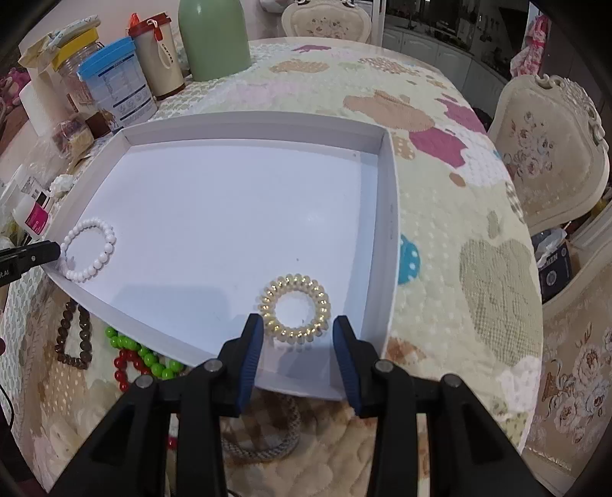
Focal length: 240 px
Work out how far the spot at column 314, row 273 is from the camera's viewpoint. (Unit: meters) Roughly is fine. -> 0.15 m
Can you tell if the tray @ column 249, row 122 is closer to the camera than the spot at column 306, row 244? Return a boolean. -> false
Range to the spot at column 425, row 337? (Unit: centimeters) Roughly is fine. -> 13 cm
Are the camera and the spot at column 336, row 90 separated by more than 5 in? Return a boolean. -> true
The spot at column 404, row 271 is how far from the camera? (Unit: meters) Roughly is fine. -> 0.15 m
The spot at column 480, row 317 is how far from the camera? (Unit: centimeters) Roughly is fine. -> 13 cm
